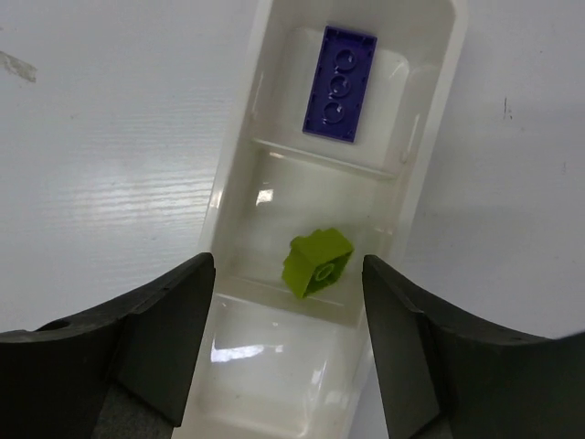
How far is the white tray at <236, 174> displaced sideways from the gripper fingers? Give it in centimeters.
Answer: Estimate: 2.8 cm left.
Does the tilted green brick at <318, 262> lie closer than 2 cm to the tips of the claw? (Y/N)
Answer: N
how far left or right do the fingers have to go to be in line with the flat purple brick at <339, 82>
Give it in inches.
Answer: Approximately 1.1 in right.
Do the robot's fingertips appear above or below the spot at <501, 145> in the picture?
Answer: The robot's fingertips appear below the spot at <501, 145> in the picture.
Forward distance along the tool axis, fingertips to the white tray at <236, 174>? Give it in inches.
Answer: Approximately 2.2 in.
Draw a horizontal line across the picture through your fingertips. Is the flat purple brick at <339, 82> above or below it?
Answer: In the picture, the flat purple brick at <339, 82> is above the fingertips.
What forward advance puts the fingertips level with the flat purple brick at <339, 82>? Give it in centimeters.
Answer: Close to 12.0 cm.
